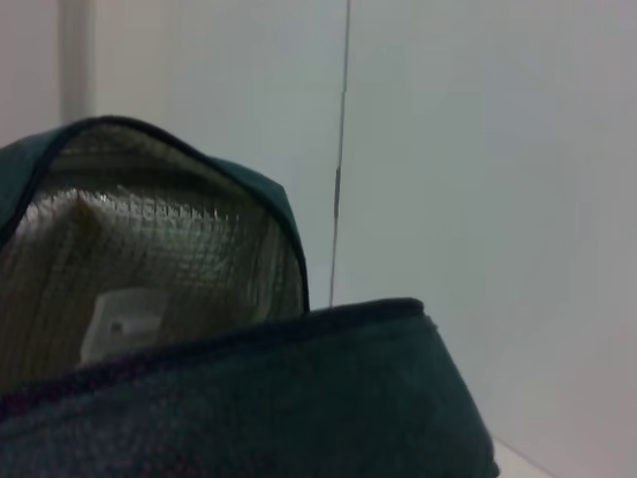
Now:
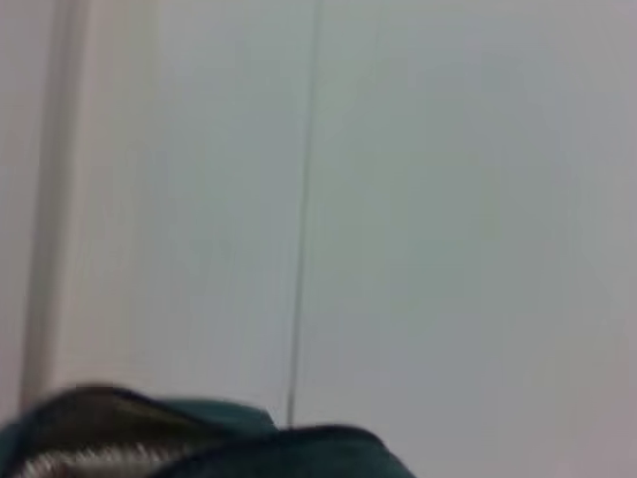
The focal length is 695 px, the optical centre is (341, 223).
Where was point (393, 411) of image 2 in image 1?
[457, 179]
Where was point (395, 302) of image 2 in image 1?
[467, 38]
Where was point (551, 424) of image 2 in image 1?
out of view
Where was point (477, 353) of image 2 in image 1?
[579, 96]
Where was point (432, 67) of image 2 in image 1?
out of view
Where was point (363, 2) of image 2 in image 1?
out of view
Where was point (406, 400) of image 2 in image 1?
[474, 164]
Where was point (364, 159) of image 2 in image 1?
out of view
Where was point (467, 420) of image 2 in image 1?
[556, 186]
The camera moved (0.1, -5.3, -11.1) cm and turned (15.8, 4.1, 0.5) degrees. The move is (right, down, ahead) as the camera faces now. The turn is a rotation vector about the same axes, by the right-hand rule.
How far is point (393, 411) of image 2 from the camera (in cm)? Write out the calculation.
In image 1: (457, 179)
Lens distortion: small
Corrected for the turn = (457, 179) rotated by (-15.8, -4.1, -0.5) degrees = (408, 372)
Disparity in y = 372 - 411 = -39 px
Pixels from centre = 372 - 223 = 149 px
Depth = (focal length * move down - pixels from centre * move ahead) / disparity = (695 * (-5.3) - 149 * (-11.1)) / (-39) = (-3683.5 - (-1653.9)) / (-39) = -2029.6 / (-39) = 52.0 cm
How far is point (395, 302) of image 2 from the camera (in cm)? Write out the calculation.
In image 1: (467, 38)
Lens distortion: small
Corrected for the turn = (467, 38) rotated by (-15.8, -4.1, -0.5) degrees = (412, 234)
Disparity in y = 234 - 302 = -68 px
Pixels from centre = 234 - 223 = 11 px
Depth = (focal length * move down - pixels from centre * move ahead) / disparity = (695 * (-5.3) - 11 * (-11.1)) / (-68) = (-3683.5 - (-122.1)) / (-68) = -3561.4 / (-68) = 52.4 cm
